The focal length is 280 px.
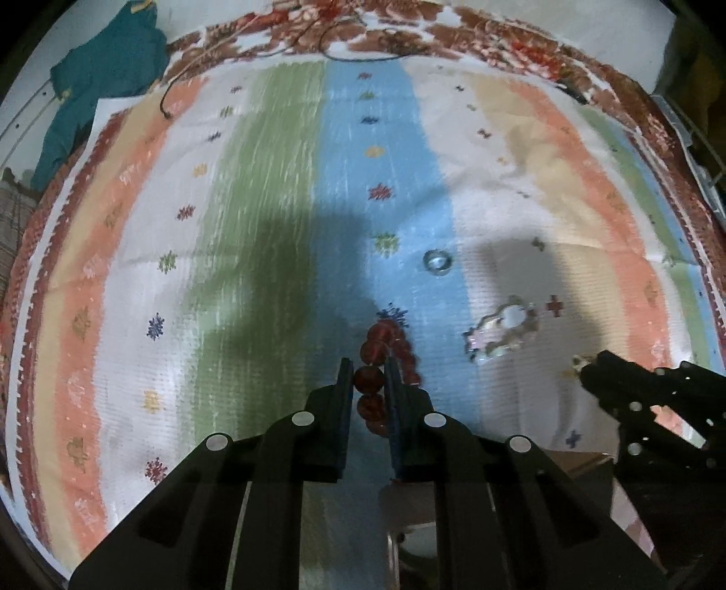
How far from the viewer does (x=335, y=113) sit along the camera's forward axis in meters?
0.273

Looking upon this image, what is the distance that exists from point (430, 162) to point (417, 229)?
8.7cm

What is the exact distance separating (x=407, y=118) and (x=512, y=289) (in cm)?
22.7

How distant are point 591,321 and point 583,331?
17 mm

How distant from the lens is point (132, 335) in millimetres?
172

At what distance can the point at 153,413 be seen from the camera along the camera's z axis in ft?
0.499

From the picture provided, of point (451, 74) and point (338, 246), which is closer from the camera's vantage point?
point (338, 246)

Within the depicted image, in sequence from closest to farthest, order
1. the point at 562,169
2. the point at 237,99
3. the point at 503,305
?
the point at 503,305 → the point at 562,169 → the point at 237,99

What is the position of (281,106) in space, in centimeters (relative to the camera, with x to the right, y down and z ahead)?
(-10.9, -24.3, 27.8)

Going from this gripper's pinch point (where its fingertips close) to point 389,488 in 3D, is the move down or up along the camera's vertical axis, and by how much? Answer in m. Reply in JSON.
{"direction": "down", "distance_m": 0.089}

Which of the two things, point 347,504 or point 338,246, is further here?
point 338,246

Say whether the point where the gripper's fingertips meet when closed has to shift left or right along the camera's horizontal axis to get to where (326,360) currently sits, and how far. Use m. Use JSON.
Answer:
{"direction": "left", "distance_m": 0.027}

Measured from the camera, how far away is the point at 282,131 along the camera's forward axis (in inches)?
10.23

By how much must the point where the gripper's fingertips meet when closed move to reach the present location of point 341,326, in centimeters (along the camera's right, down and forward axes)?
(-1.7, -1.6, 5.9)

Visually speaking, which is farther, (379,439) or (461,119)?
(461,119)

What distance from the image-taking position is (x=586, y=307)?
0.649 ft

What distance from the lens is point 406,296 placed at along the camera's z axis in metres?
0.198

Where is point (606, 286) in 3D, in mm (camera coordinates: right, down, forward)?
(243, -13, 207)

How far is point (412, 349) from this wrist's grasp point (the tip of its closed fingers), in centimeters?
6.3

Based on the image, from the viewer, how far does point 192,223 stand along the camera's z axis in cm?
21.3

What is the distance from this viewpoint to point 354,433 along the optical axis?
164mm

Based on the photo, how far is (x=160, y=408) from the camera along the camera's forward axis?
155mm

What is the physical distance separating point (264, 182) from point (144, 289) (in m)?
0.149

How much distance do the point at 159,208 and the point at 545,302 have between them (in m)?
0.379

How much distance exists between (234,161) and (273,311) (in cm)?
17.8

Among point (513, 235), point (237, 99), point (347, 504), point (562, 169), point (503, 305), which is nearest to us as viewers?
point (347, 504)

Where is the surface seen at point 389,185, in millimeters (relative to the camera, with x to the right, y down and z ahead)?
(19, -101, 234)
